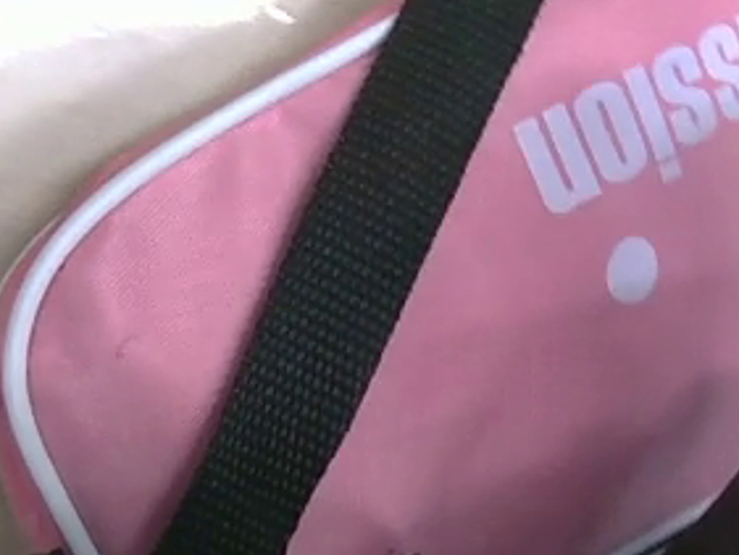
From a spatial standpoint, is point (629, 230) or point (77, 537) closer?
point (77, 537)

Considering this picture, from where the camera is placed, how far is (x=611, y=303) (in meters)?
0.166

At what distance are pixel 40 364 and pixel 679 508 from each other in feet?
0.366

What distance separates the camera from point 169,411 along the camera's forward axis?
0.441 feet

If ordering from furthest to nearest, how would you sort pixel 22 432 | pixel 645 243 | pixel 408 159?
pixel 645 243, pixel 408 159, pixel 22 432

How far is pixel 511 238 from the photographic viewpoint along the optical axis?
0.158 metres

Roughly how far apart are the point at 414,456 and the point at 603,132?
0.193ft

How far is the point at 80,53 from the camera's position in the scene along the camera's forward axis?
155mm

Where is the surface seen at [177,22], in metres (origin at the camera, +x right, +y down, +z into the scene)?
(-0.030, -0.039, 0.162)

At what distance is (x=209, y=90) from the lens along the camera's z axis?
0.165 meters

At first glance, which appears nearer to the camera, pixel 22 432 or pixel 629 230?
pixel 22 432

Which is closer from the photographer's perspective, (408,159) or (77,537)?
(77,537)

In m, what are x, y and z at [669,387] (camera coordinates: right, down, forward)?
(0.050, 0.019, 0.174)

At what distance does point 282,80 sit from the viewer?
0.153 meters

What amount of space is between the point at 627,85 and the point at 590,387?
4.8 cm

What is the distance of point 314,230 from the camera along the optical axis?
0.143 metres

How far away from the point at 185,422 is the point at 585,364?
65 millimetres

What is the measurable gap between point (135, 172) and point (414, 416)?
0.053 metres

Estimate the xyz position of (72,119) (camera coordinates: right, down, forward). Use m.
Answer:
(-0.045, -0.023, 0.155)

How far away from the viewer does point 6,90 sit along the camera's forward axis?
0.492 feet

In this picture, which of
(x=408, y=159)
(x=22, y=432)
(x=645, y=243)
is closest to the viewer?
(x=22, y=432)

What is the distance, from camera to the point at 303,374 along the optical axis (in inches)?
5.49

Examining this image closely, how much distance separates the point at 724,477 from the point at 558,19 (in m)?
0.085
